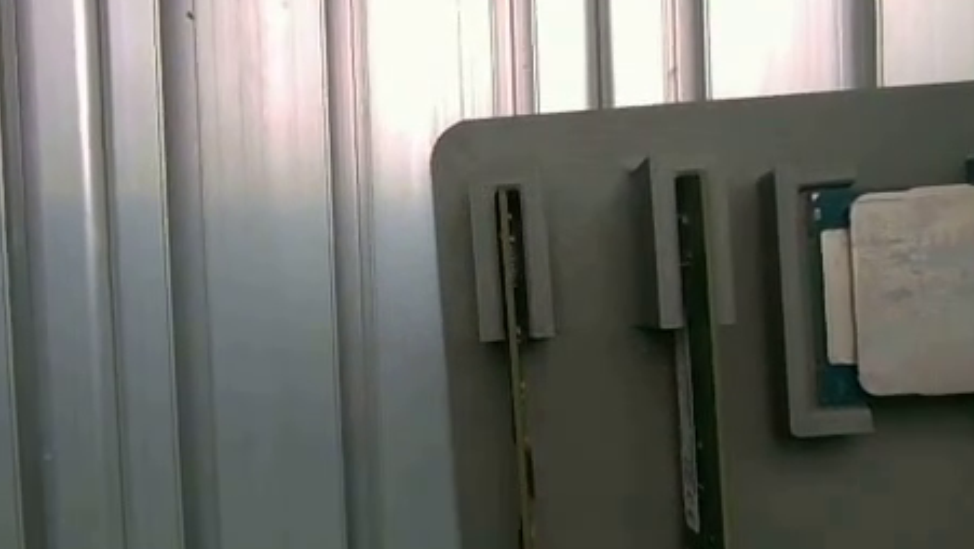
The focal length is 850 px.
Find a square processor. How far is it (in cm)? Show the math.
Position in the image: (944, 290)
Endpoints: (950, 184), (958, 392)
Size in pixels = √((958 − 950)² + (392 − 184)²) = 208 px
Physical size ≈ 4.3 cm
Depth = focal length × physical size / size in pixels = 850 × 4.3 / 208 = 17.6 cm
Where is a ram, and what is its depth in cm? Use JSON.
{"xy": [523, 429], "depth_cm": 18.2}
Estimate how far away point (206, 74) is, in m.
0.201
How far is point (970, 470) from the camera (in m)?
0.189
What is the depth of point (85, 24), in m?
0.202
